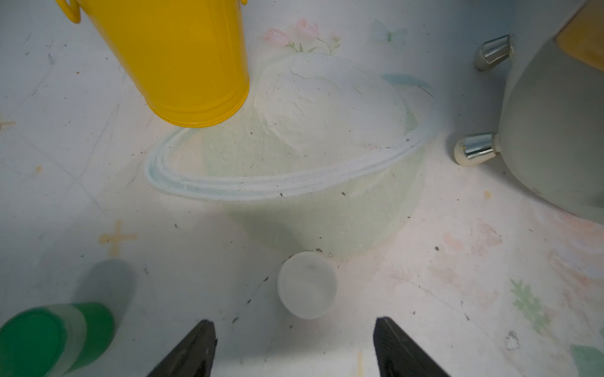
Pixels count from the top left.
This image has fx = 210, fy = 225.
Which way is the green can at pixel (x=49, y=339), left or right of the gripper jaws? Left, no doubt.
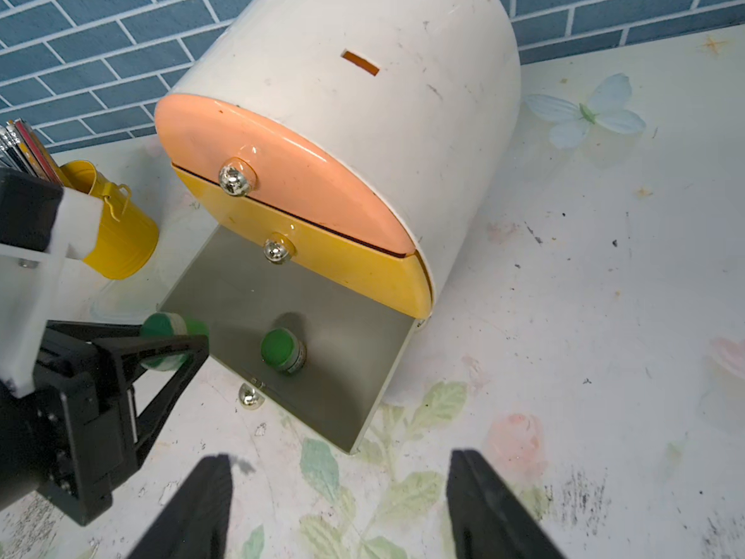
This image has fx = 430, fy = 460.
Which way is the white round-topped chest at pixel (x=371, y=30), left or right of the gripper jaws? Right, no doubt.
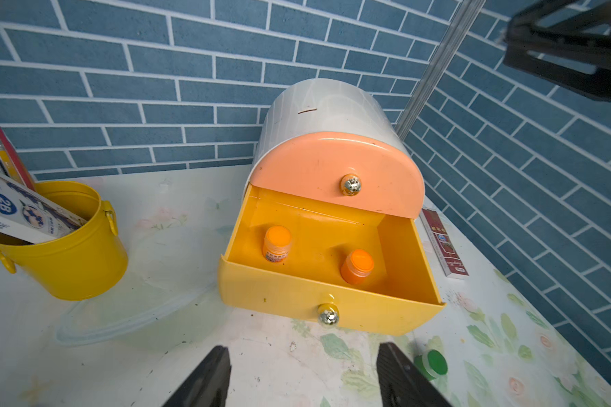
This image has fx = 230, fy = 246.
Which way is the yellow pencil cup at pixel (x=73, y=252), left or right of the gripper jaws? Left, no doubt.
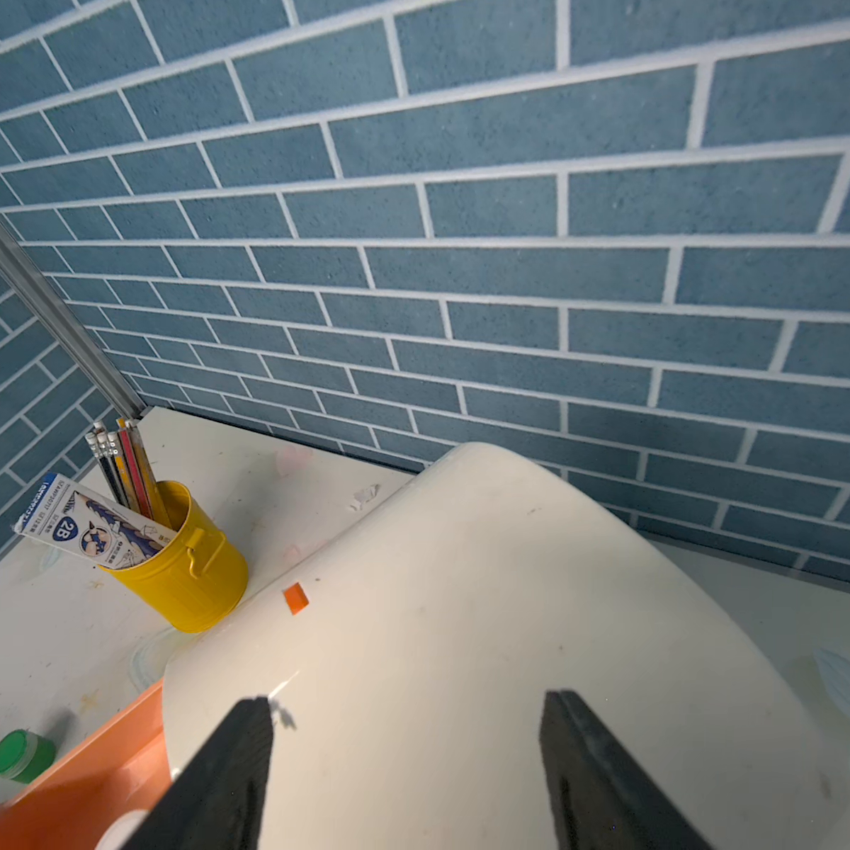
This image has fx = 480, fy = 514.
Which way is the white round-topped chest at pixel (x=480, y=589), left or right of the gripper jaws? Right, no doubt.
